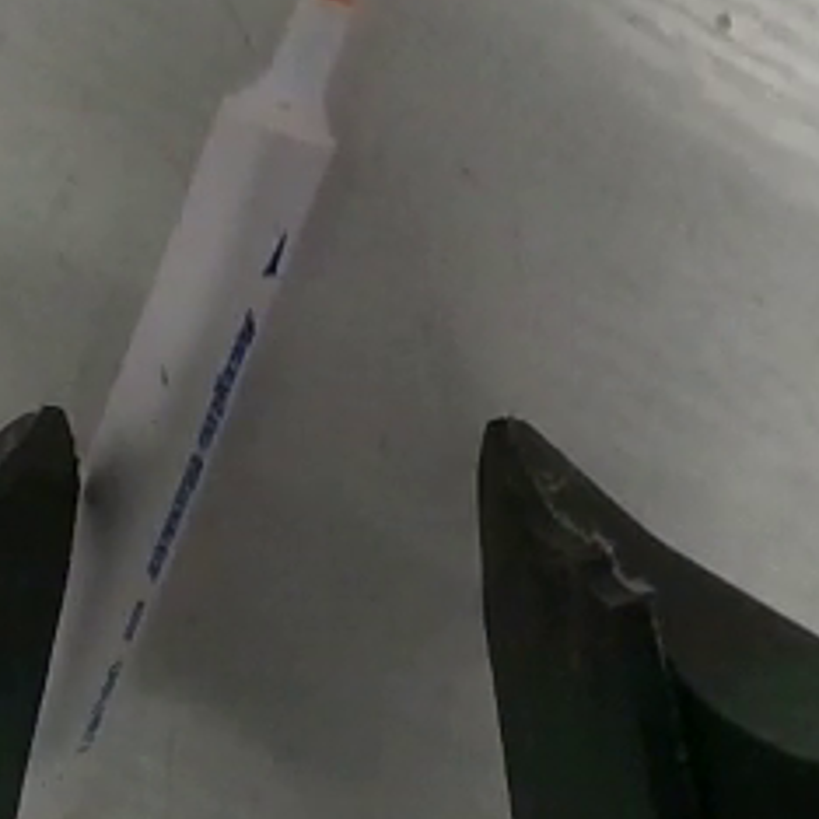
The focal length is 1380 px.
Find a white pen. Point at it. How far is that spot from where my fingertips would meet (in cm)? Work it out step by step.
Where the fingertips would meet: at (271, 453), depth ≈ 14.9 cm
White pen: at (271, 141), depth ≈ 14.5 cm
Forward = object depth − fingertip depth = 14.5 − 14.9 = -0.4 cm
Right of the fingertips ≈ 0.0 cm
Down from the fingertips ≈ -3.3 cm
Distance = √(forward² + right² + down²) = √((-0.4)² + 0.0² + (-3.3)²) = 3.3 cm
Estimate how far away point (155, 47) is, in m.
0.149
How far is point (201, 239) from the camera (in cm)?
15.0
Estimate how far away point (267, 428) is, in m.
0.156
